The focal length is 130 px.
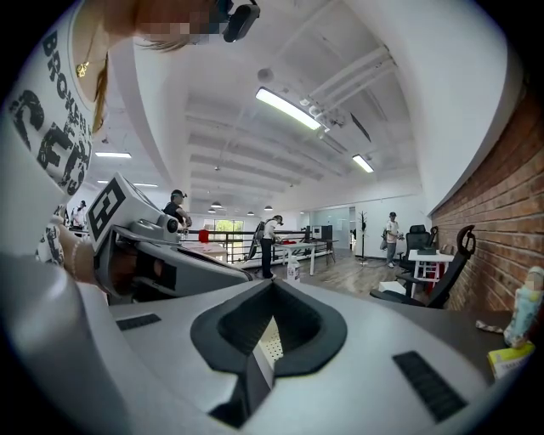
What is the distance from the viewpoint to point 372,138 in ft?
7.703

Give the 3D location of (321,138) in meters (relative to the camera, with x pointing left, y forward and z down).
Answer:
(-0.918, 2.140, -1.494)

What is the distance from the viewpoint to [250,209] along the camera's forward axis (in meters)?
6.245

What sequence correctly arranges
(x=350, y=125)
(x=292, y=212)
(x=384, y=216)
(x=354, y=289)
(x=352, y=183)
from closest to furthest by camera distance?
1. (x=350, y=125)
2. (x=354, y=289)
3. (x=384, y=216)
4. (x=352, y=183)
5. (x=292, y=212)

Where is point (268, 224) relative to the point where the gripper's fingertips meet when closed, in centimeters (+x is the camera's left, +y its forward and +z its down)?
(11.8, 287.8, 14.5)

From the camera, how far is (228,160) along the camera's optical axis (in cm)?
450.7

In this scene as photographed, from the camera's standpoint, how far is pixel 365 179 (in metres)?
4.181

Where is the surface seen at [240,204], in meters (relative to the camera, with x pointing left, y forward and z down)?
(1.688, 6.340, -0.606)

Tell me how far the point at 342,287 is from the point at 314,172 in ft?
15.987

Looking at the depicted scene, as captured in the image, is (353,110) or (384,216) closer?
(353,110)

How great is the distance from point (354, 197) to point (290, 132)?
3512 mm

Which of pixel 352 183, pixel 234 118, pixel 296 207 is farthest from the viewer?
pixel 296 207

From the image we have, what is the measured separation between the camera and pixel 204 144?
10.632ft

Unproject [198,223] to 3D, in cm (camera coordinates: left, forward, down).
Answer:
(385.7, 604.0, 39.0)

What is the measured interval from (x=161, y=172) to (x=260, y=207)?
4.552 metres

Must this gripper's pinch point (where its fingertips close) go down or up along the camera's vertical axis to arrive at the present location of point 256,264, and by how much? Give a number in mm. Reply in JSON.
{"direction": "down", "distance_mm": 1343}

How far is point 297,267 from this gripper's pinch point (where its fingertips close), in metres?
0.666

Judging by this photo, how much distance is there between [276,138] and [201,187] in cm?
477.2

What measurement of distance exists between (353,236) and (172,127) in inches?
255.33

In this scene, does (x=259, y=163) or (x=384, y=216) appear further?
(x=259, y=163)

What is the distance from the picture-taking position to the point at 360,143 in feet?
6.918

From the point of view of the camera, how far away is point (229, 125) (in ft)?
8.482

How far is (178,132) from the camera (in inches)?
83.16

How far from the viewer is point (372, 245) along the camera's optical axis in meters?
3.873

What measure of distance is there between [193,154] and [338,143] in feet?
15.193

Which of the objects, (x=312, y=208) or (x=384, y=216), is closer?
(x=384, y=216)

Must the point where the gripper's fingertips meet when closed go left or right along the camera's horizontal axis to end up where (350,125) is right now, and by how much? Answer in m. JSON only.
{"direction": "right", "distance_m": 1.295}
